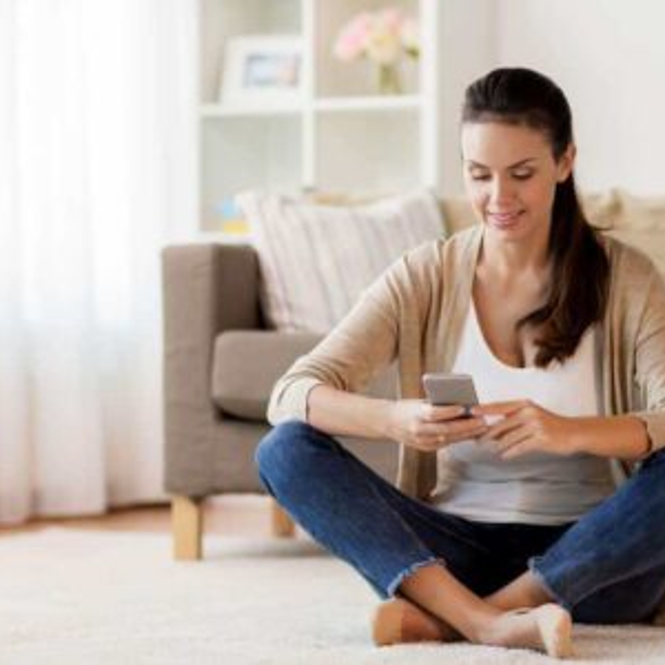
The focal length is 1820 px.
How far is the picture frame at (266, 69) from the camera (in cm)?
545.7
